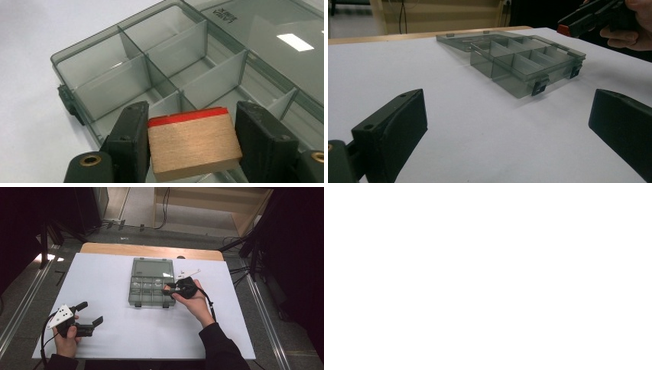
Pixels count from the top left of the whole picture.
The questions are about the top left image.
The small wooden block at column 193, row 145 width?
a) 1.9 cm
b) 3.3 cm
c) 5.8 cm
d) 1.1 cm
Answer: b
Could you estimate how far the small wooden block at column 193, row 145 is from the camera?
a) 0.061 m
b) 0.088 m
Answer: b
